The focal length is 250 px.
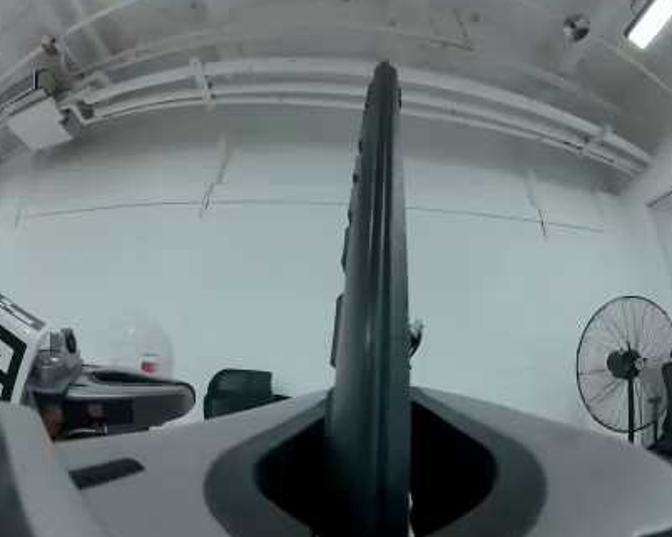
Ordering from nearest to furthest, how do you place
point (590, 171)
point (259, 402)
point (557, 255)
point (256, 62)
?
point (259, 402), point (256, 62), point (557, 255), point (590, 171)

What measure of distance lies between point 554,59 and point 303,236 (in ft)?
8.007

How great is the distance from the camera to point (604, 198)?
1.555 metres

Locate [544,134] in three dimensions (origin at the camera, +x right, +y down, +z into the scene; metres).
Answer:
(1.440, -0.974, 1.295)

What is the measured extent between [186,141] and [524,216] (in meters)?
2.602

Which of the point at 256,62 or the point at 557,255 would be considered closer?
the point at 256,62

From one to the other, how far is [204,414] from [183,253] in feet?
2.997

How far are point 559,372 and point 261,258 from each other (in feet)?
6.569

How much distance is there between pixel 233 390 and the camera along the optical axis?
110.5cm

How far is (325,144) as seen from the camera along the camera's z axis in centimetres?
168.4

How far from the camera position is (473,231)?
147.9 centimetres

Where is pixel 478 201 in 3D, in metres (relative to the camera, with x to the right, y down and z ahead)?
(0.986, -0.476, 1.550)

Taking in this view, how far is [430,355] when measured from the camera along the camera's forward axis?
4.179 ft

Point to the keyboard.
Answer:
[378, 335]

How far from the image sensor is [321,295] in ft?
4.519

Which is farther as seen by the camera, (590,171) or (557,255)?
(590,171)

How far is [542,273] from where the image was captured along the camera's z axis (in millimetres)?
1375

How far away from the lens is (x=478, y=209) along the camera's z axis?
152.7 cm
